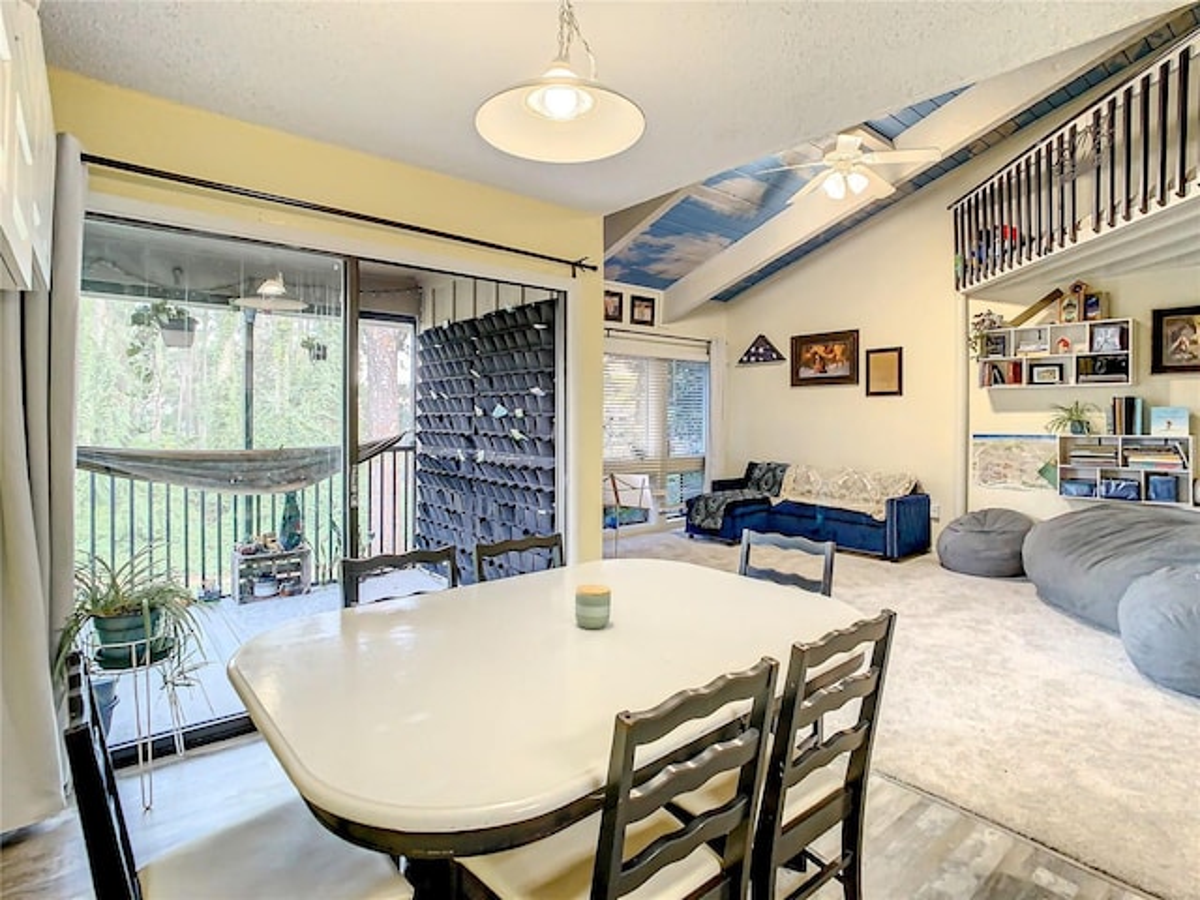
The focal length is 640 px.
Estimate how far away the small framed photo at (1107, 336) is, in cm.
505.5
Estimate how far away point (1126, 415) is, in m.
4.992
